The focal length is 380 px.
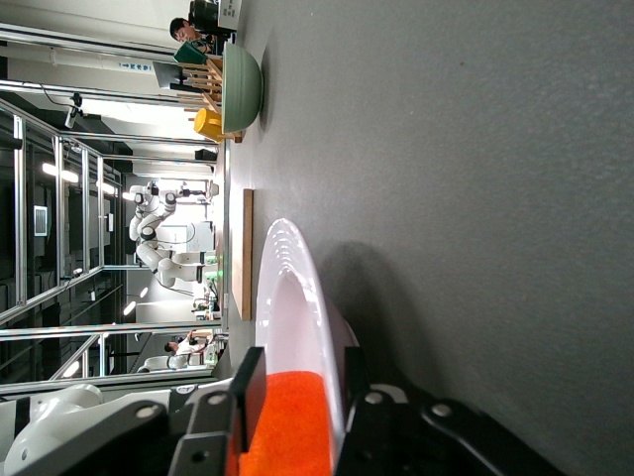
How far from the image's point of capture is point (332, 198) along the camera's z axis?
0.245 m

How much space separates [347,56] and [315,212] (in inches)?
4.28

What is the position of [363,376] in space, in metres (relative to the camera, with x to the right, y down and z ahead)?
(0.015, 0.048, 0.134)

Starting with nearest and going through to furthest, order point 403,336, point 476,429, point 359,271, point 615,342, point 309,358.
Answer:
point 615,342, point 476,429, point 403,336, point 359,271, point 309,358

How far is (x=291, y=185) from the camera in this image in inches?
14.54

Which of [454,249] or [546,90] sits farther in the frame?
[454,249]

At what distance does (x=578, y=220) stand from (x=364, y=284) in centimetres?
12.0

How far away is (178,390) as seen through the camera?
2.544 ft

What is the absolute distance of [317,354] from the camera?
239 millimetres

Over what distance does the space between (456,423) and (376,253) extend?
89 millimetres

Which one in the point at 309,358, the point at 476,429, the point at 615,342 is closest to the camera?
the point at 615,342

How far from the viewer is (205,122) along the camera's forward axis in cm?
94.4

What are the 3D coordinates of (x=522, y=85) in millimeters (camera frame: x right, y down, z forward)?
(51, -39, 97)

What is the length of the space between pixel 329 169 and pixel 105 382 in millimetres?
1340

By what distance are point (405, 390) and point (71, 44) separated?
154.9cm

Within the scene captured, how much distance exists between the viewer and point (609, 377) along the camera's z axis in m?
0.075

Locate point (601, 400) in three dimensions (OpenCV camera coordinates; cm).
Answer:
(5.6, 3.2, 7.6)

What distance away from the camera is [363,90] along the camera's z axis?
20.0 centimetres

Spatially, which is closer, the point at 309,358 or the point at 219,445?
the point at 219,445

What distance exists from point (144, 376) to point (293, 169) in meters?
1.206

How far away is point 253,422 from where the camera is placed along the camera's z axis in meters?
0.140

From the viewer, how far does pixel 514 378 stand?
9.8cm

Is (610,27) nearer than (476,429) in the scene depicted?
Yes
